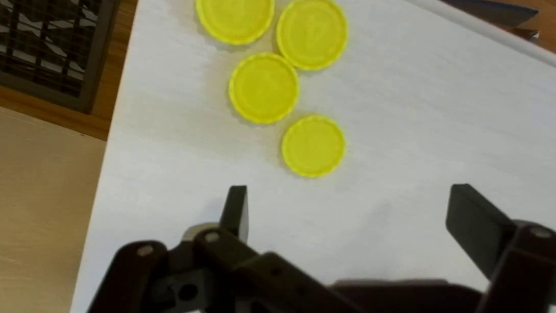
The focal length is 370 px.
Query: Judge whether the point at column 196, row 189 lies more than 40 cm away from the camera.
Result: Nope
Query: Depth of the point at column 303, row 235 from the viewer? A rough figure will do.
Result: The camera is 21 cm from the point at column 303, row 235.
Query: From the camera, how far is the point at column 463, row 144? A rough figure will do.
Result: The depth is 20 cm.
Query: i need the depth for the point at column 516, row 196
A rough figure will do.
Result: 21 cm, roughly.
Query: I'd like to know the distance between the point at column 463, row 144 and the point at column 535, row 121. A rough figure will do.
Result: About 4 cm.
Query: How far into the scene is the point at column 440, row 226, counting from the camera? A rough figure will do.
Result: Approximately 22 cm.
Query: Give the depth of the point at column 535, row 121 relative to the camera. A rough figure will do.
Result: I'd estimate 20 cm.
